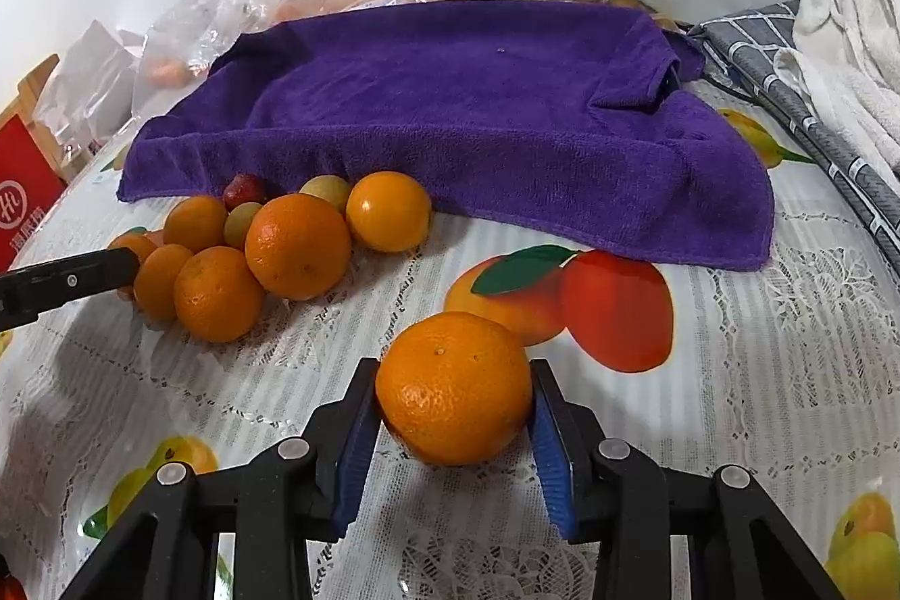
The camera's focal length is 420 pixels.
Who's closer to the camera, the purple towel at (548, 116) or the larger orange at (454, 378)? the larger orange
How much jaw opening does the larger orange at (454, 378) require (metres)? ~0.038 metres
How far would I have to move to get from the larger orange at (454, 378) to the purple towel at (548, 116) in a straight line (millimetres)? ~167 millimetres
